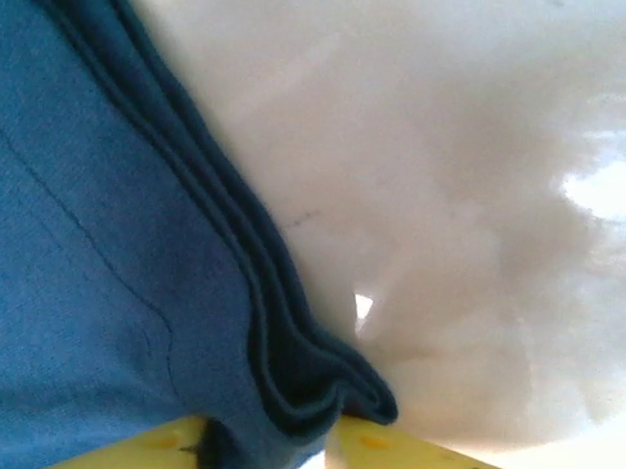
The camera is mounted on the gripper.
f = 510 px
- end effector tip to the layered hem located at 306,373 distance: 18mm
